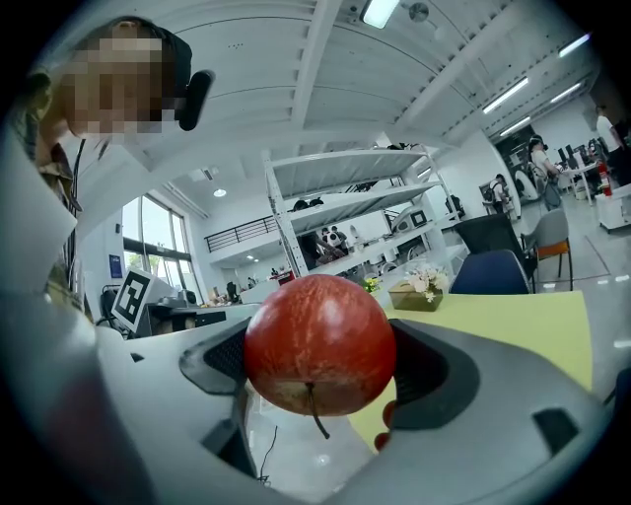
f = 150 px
Distance of point (403, 135) from the lens? No need to be exact. Don't use digits.
=> Two hundred twenty centimetres
Could you estimate how much farther point (240, 190) is from the camera than point (193, 201)? No need to be exact. Don't use digits.
=> One hundred forty-two centimetres
Where along the depth axis is point (359, 189), counting from the camera? No need to be exact. Don't use digits.
=> Seven hundred twenty-four centimetres
Please verify whether the lens is less than 1000 centimetres from point (239, 214). Answer yes or no.
=> Yes
Point (332, 216): more than 110 centimetres from the lens or not? Answer yes or no.
=> Yes
Tell me how far into the scene point (210, 261) sits, measured from the camera. No need to be exact. Don't use digits.
=> Six hundred centimetres
